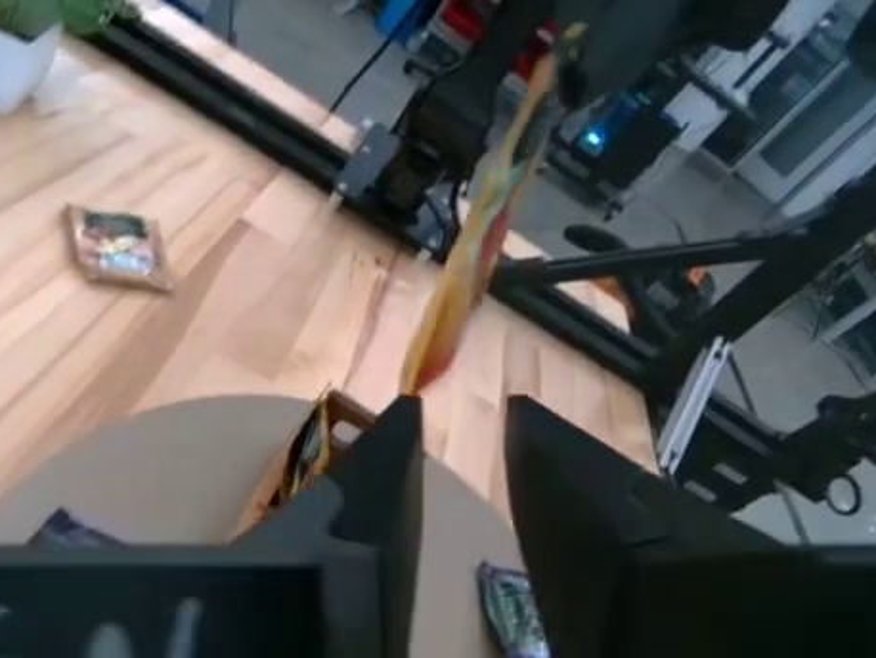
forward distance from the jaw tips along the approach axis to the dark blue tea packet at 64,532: 14.0 centimeters
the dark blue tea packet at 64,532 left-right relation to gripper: left
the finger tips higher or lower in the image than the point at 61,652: higher
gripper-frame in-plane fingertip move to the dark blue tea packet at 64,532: 17.4 centimeters to the left and 13.8 centimeters down
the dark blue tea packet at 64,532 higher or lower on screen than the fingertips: lower
